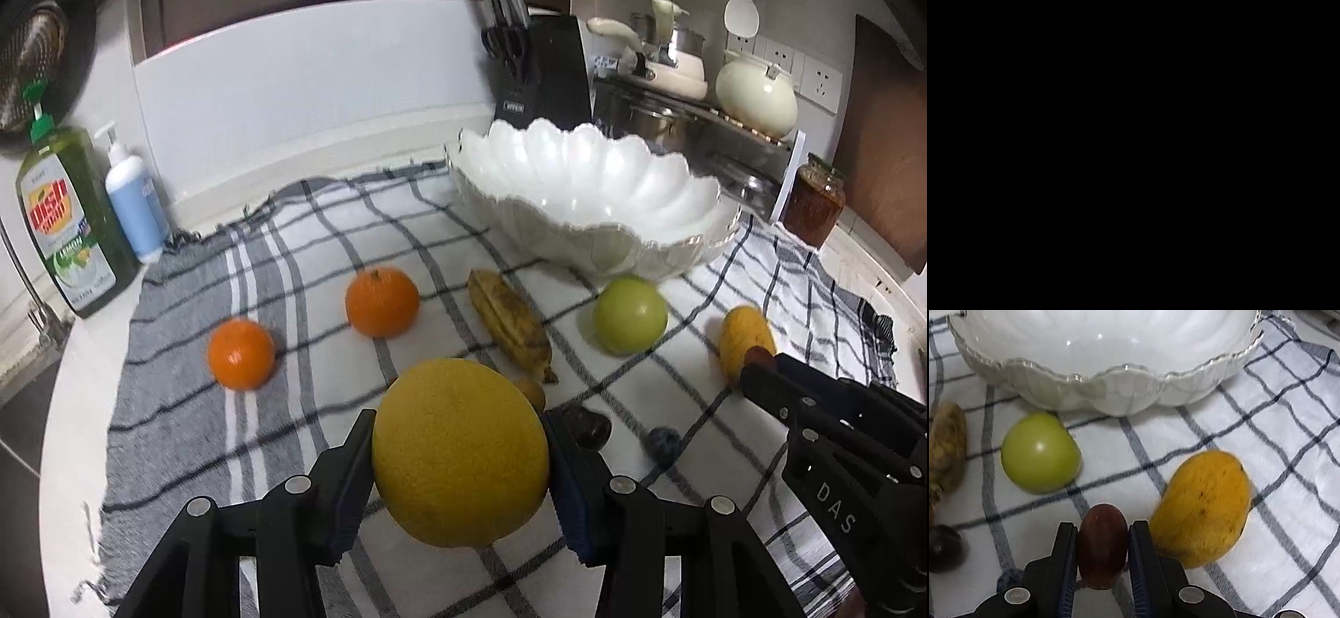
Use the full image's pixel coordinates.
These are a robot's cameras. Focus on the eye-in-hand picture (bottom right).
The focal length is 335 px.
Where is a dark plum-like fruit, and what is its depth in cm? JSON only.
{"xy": [943, 547], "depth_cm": 15.9}
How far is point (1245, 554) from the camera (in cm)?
17.5
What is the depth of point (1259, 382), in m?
0.304
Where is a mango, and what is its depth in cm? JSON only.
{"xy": [1201, 510], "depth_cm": 16.2}
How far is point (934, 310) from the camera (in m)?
0.475
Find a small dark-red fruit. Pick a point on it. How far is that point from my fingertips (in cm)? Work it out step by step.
Where the fingertips would meet: at (1104, 536), depth ≈ 12.9 cm
Small dark-red fruit: at (1104, 543), depth ≈ 11.4 cm
Ahead = object depth - fingertip depth = 11.4 - 12.9 = -1.5 cm
Right of the fingertips ≈ 0.0 cm
Down from the fingertips ≈ -0.2 cm
Total distance = √(ahead² + right² + down²) = √((-1.5)² + 0.0² + (-0.2)²) = 1.5 cm
